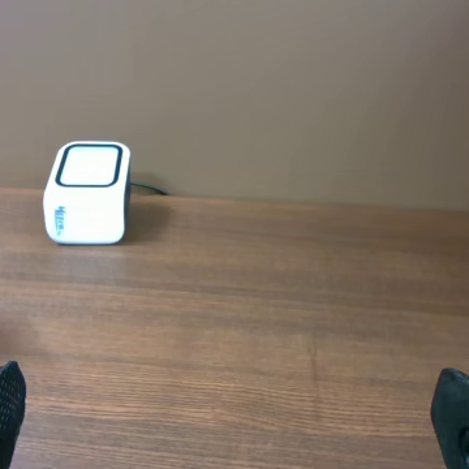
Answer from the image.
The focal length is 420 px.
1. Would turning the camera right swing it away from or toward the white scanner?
away from
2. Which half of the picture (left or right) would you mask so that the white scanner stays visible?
right
